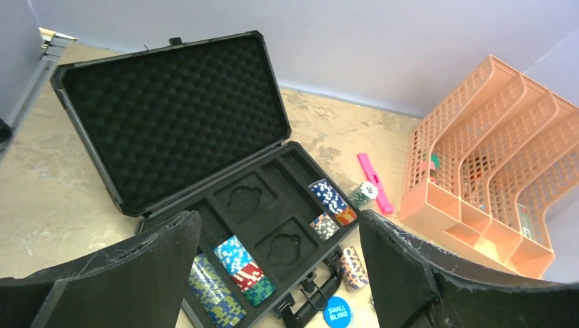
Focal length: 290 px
If I wanted my jaws lined up with the case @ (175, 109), how far would I slide sideways?
17.7 centimetres to the left.

Does the TCP fall short of the case after 13 centimetres along its heading? (Y/N)
Y.

